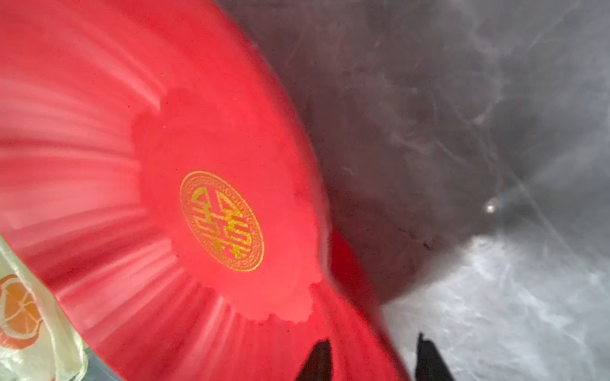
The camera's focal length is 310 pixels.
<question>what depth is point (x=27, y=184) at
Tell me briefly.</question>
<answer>Relative to the camera, point (x=27, y=184) sits at a depth of 20.6 cm.</answer>
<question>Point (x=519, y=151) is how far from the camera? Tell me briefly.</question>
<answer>The distance between the lens and point (x=519, y=151) is 8.4 cm.</answer>
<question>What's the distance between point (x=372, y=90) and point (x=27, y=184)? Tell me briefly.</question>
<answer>The distance separating point (x=372, y=90) and point (x=27, y=184) is roughly 20.0 cm.</answer>
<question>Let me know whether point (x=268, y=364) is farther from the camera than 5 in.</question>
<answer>Yes.</answer>
